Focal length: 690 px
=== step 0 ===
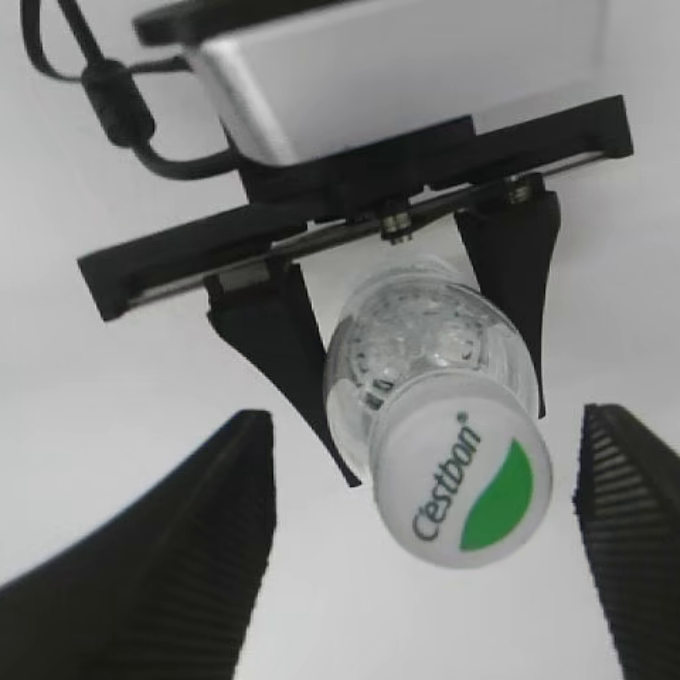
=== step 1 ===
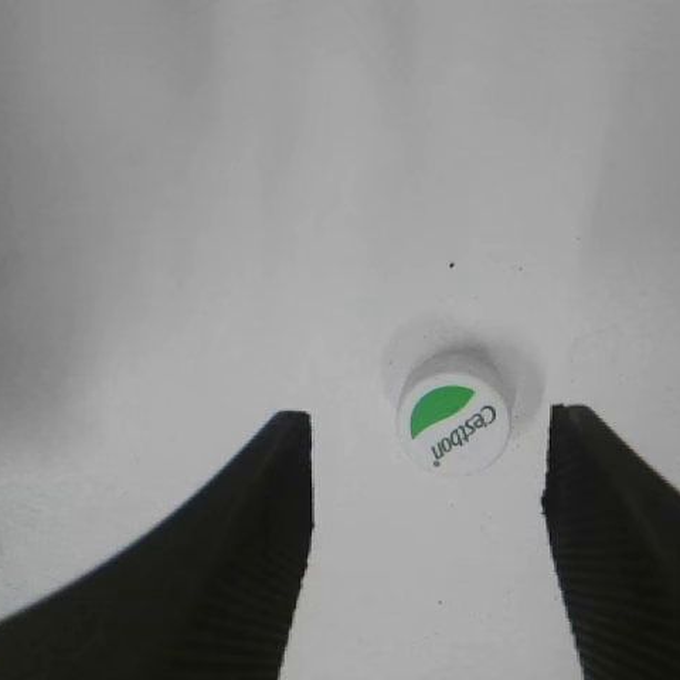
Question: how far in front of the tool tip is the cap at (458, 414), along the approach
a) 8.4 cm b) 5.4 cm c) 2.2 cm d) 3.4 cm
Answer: b

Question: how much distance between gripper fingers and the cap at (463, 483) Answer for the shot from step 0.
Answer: 0.7 cm

